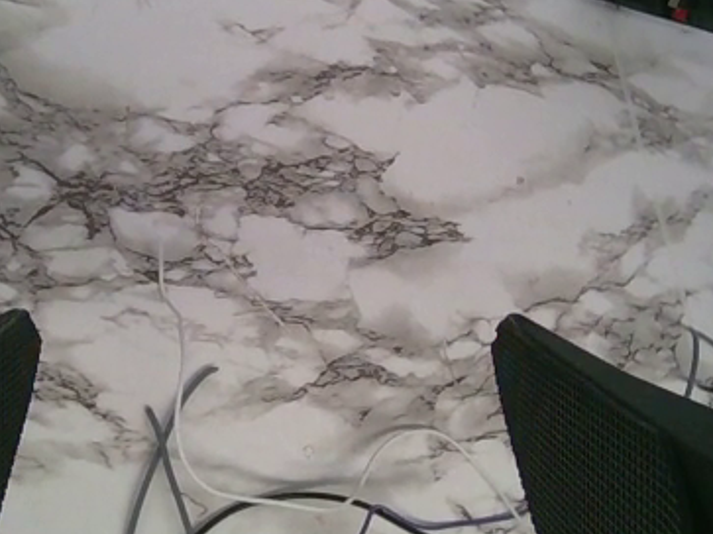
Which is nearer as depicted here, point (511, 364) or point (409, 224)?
point (511, 364)

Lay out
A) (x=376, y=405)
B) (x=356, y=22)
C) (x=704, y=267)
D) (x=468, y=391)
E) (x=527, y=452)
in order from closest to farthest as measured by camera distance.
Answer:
(x=527, y=452), (x=376, y=405), (x=468, y=391), (x=356, y=22), (x=704, y=267)

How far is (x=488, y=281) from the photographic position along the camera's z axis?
1.332 feet

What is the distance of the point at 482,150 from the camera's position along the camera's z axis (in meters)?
0.436

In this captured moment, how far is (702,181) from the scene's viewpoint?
0.510 meters

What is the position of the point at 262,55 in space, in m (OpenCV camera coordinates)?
(-0.049, -0.109, 0.390)

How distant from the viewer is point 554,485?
0.124 meters

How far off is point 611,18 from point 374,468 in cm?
35.6

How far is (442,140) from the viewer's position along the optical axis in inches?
16.75

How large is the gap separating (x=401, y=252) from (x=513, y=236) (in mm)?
72

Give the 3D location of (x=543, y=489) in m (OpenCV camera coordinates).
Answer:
(0.030, 0.036, 0.130)

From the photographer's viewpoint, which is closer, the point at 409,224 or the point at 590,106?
the point at 409,224

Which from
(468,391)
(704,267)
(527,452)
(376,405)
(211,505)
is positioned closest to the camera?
(527,452)

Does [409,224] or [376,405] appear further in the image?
[409,224]

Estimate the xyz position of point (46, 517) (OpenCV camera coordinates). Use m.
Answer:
(-0.114, 0.093, 0.277)

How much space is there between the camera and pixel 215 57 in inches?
14.82

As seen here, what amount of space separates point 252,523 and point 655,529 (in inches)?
9.52

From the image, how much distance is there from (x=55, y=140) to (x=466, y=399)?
0.224 metres

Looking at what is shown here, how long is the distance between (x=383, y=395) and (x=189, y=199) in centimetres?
12.6

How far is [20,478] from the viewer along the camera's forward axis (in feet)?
0.909

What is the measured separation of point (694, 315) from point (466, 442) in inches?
7.11

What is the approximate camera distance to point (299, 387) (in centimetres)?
33.9

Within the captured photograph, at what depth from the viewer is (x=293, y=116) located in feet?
1.267
